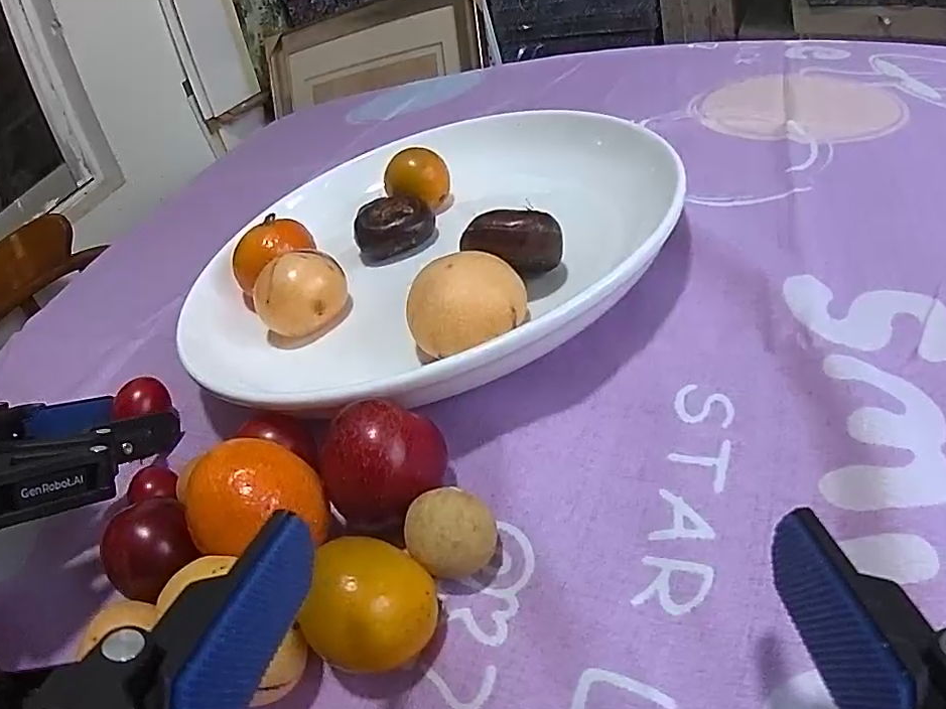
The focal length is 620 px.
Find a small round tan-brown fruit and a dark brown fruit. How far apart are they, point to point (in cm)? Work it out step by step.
Small round tan-brown fruit: at (463, 299), depth ≈ 22.3 cm
Dark brown fruit: at (526, 240), depth ≈ 24.5 cm
Difference in the image plane ≈ 3.4 cm
Depth difference = 24.5 - 22.3 = 2.2 cm
Distance = √(difference in the image plane² + depth difference²) = √(3.4² + 2.2²) = 4.0 cm
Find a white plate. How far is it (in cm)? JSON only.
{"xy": [610, 180], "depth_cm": 31.7}
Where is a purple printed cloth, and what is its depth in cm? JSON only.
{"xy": [929, 312], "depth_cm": 21.3}
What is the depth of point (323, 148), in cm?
56.9
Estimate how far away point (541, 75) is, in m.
0.586
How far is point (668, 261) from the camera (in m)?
0.277
